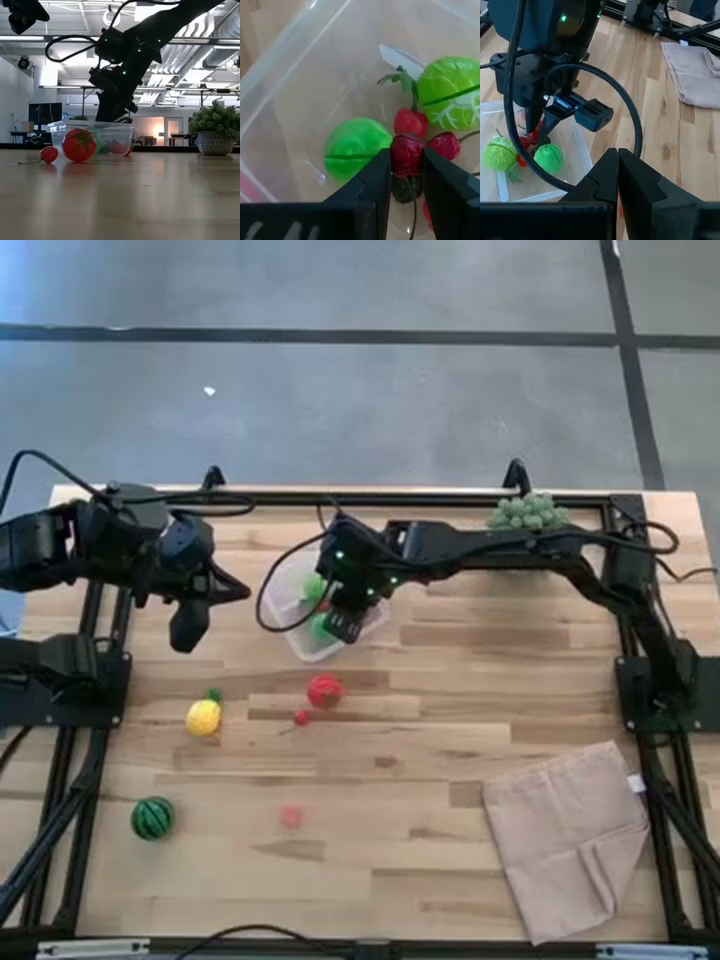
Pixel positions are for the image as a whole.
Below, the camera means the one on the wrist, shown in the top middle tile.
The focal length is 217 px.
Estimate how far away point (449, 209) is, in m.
0.068
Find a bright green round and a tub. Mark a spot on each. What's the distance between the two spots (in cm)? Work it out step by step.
Bright green round: at (356, 144), depth ≈ 13.9 cm
Tub: at (250, 114), depth ≈ 19.3 cm
Offset in the image plane ≈ 10.5 cm
Depth offset = 19.3 - 13.9 = 5.4 cm
Straight-line distance = √(offset in the image plane² + depth offset²) = √(10.5² + 5.4²) = 11.8 cm
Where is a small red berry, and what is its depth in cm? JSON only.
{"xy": [405, 154], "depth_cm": 9.8}
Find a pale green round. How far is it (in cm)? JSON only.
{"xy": [456, 93], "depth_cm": 13.1}
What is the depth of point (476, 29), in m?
0.186
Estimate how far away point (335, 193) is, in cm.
6.3
